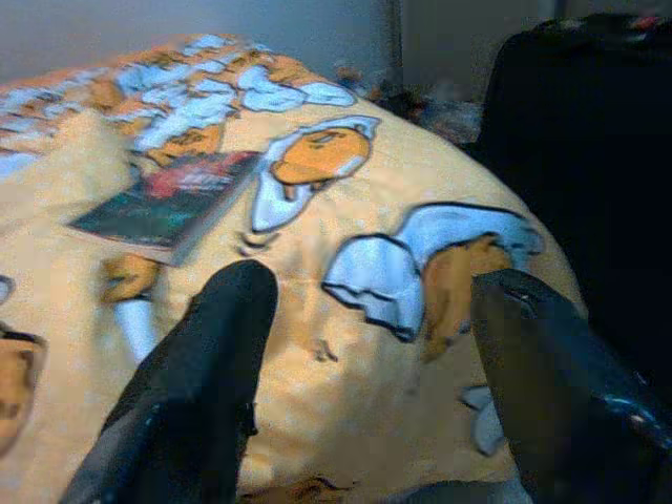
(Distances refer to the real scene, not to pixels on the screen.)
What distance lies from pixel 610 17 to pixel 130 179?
934 millimetres

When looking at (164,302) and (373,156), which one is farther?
(373,156)

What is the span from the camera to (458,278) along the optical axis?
1.519ft

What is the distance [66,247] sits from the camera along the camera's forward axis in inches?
17.27

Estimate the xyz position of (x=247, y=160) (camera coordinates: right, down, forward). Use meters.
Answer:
(-0.117, -0.117, 0.549)

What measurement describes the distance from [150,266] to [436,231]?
0.957 feet

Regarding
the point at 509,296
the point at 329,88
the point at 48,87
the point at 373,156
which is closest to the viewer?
the point at 509,296

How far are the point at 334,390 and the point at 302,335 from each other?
59 mm

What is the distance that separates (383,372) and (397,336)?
0.121 ft

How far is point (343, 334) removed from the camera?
408 mm

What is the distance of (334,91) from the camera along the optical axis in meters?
0.732

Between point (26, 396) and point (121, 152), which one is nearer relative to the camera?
point (26, 396)

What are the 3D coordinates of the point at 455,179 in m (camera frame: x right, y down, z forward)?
(0.134, -0.084, 0.493)

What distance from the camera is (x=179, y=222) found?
461 millimetres

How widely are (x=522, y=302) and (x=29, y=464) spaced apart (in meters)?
0.411

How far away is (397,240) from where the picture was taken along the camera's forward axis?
1.445ft

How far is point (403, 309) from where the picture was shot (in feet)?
1.412

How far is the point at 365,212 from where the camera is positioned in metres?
0.454

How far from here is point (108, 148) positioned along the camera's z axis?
0.588m

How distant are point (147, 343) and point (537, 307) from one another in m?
0.359

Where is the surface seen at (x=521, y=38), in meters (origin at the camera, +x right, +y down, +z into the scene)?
(0.370, -0.432, 0.863)

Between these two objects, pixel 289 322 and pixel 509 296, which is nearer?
pixel 509 296

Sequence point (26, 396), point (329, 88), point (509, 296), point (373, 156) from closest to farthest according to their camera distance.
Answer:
point (509, 296)
point (26, 396)
point (373, 156)
point (329, 88)
